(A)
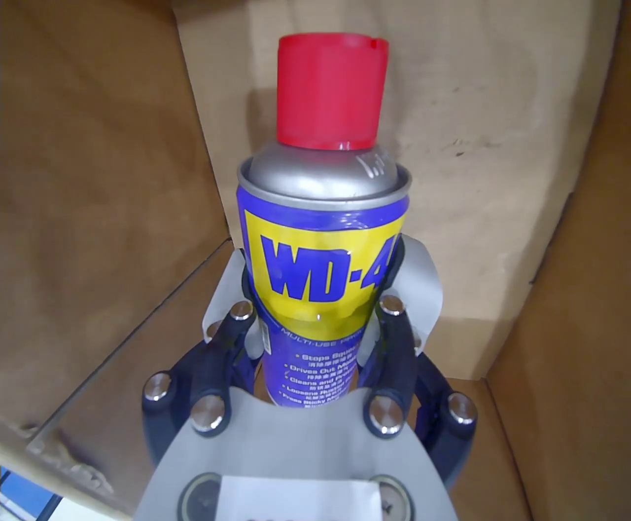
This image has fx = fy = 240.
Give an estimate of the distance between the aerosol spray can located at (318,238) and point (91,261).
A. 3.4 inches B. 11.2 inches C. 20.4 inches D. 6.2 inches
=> A.
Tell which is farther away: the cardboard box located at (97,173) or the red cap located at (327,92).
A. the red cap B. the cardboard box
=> B.
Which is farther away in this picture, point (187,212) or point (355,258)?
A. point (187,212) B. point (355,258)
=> A.
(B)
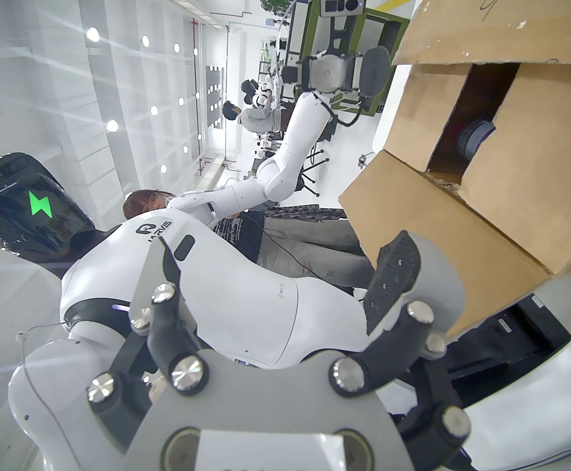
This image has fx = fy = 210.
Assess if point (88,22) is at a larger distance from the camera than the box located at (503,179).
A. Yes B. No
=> A.
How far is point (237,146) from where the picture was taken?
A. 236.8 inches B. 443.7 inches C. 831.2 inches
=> A.
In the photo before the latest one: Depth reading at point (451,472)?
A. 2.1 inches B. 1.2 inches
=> A.
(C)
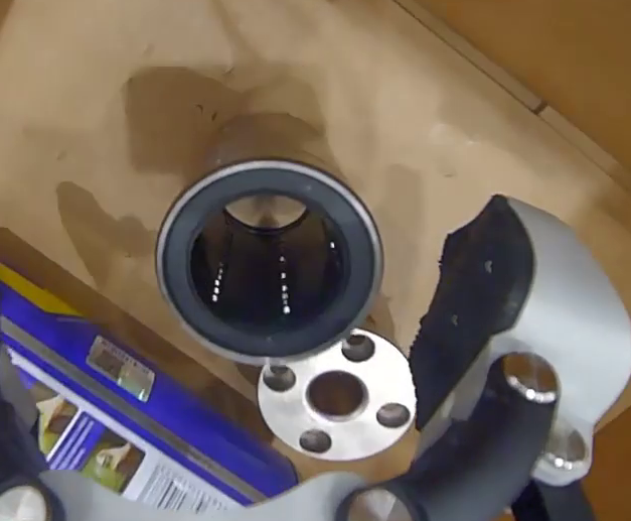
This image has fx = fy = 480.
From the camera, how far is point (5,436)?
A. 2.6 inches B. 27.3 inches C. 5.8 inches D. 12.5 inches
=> A.
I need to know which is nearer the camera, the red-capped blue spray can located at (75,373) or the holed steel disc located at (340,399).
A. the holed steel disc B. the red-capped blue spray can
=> B.
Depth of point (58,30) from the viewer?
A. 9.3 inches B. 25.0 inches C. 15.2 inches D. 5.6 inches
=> D.
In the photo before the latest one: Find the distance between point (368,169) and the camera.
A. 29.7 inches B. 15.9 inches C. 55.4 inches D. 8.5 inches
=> B.
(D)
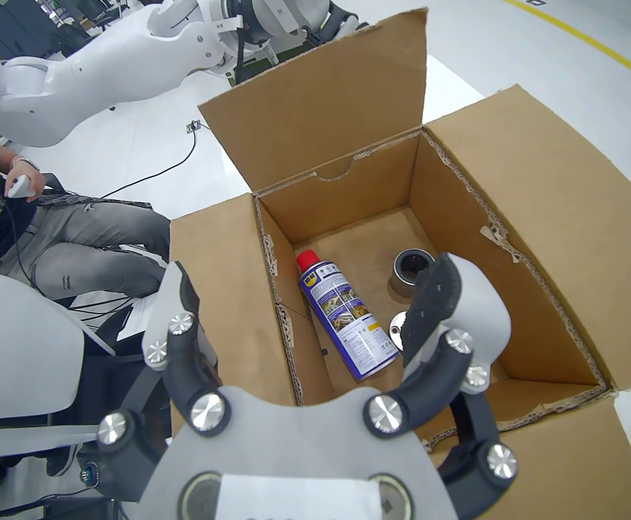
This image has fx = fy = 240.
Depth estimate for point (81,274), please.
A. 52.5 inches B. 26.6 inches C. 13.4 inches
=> B.
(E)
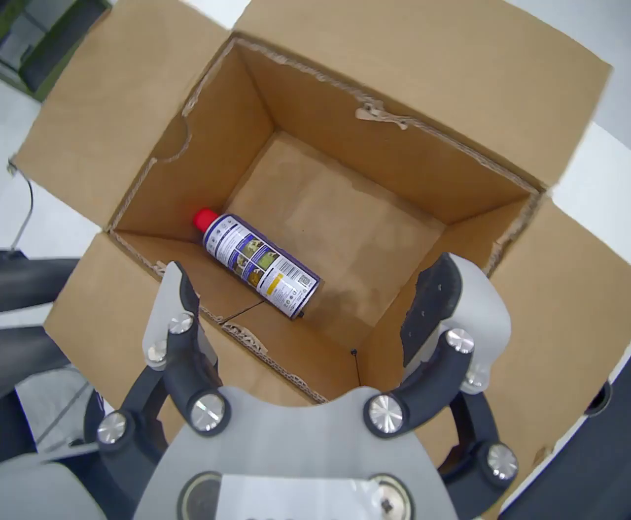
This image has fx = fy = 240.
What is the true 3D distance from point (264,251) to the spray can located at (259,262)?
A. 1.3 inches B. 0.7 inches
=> B.
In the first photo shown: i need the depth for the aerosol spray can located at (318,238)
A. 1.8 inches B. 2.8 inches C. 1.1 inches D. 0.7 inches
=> B.
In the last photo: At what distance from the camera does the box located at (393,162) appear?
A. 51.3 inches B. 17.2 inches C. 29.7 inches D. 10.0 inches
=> D.
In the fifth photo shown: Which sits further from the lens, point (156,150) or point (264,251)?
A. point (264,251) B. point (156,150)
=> A.
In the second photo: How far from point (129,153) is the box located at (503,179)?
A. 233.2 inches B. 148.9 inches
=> A.
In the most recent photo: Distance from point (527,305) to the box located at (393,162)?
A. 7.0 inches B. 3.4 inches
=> A.
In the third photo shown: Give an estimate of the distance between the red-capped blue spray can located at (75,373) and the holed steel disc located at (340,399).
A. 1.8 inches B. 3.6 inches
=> B.
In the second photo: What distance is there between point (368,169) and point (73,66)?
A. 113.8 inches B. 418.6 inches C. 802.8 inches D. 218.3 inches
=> D.
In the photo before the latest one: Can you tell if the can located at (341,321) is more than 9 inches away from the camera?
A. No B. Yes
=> B.
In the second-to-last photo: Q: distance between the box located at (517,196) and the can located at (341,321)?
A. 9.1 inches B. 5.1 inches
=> A.
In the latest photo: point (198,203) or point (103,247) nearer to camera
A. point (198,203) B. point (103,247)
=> B.
